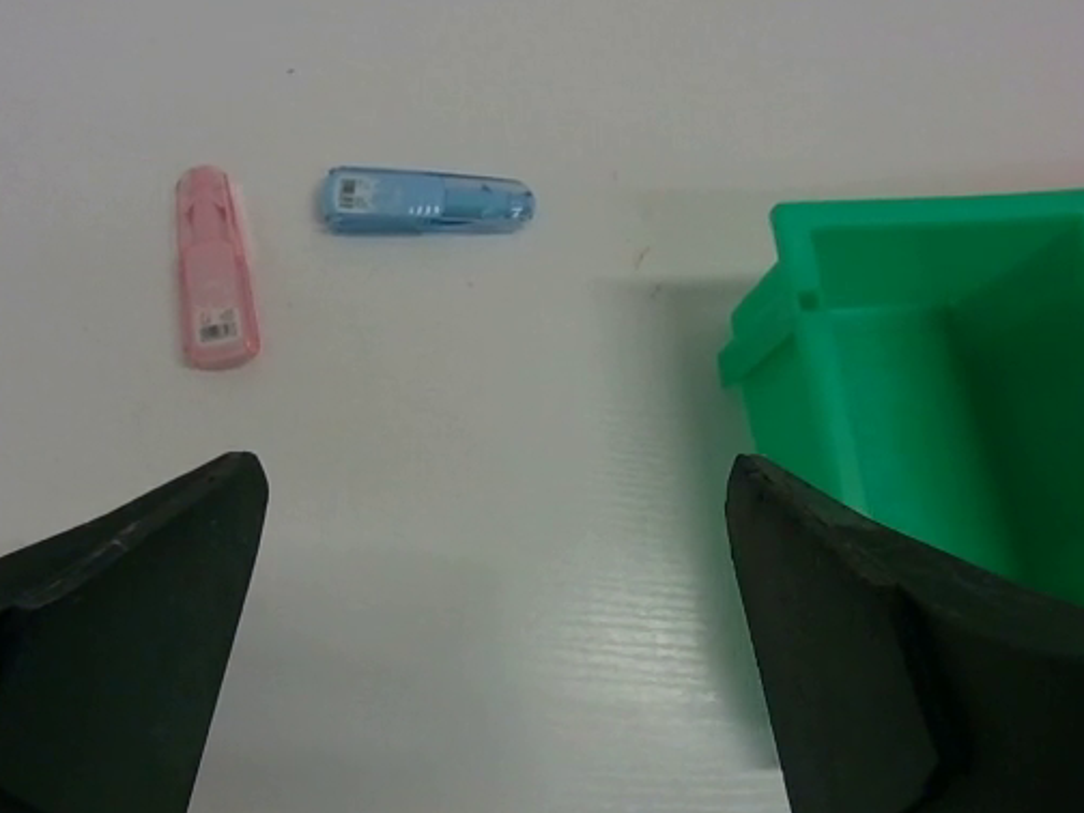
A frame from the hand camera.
1. Tell me how far it is between the green open-top rectangular plastic bin seen at (940,358) and the pink pen seen at (220,323).
About 286 mm.
2. Hey, how wide's the pink pen seen at (220,323)?
About 25 mm.
